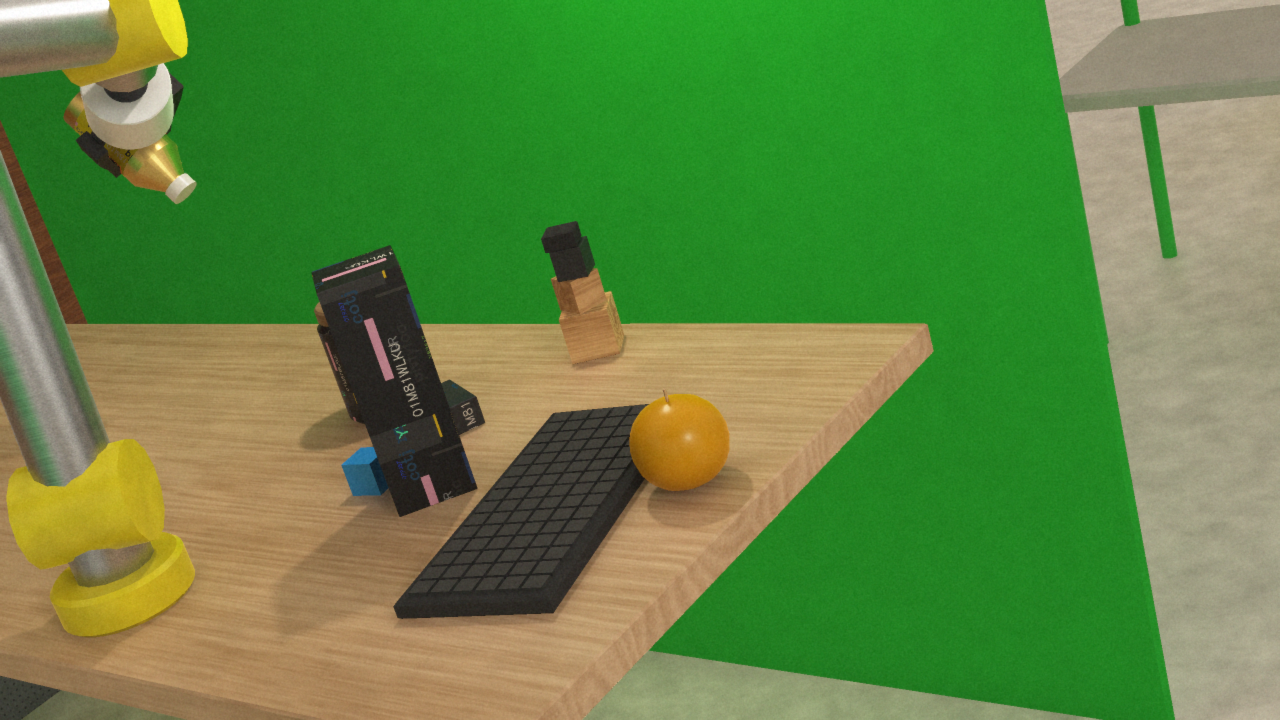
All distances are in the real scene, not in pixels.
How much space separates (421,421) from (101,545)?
26.9 centimetres

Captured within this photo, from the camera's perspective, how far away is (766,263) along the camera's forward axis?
191.6 centimetres

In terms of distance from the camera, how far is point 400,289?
130.5cm

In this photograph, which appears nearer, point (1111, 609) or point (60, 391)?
point (60, 391)

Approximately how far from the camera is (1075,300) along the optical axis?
1709 mm

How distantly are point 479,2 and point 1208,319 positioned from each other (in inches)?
59.46

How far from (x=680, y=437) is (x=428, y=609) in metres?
0.224

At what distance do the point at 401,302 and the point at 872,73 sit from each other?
0.650 meters

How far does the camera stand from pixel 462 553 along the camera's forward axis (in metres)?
1.233

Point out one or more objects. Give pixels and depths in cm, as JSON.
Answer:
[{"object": "keyboard", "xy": [534, 522], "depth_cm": 125.1}, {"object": "cube", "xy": [573, 261], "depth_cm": 154.2}]

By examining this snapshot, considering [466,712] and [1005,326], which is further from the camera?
[1005,326]

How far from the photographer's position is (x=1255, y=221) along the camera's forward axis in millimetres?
3187

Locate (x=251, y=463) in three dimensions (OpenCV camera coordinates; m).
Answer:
(-0.371, 0.099, 1.569)

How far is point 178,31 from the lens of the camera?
4.659 feet

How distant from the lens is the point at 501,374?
1.605m

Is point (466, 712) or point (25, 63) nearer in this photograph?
point (466, 712)

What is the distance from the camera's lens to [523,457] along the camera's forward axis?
1.364 meters

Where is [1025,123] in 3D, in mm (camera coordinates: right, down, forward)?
(387, -238, 1648)
